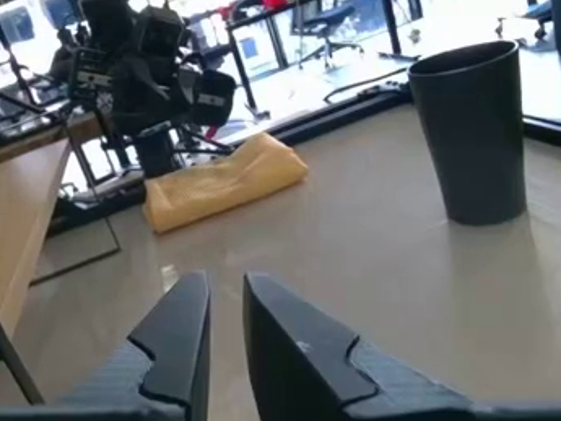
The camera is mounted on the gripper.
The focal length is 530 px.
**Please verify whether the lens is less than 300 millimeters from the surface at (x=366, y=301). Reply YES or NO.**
NO.

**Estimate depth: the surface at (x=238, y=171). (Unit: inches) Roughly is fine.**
Roughly 27 inches.

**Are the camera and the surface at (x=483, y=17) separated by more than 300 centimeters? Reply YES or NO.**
YES.

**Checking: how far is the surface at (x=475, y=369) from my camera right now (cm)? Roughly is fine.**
Somewhere near 32 centimeters.

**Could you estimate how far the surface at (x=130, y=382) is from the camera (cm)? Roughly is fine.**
The camera is 6 centimeters from the surface at (x=130, y=382).

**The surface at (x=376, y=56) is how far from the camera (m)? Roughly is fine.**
4.33 meters, roughly.

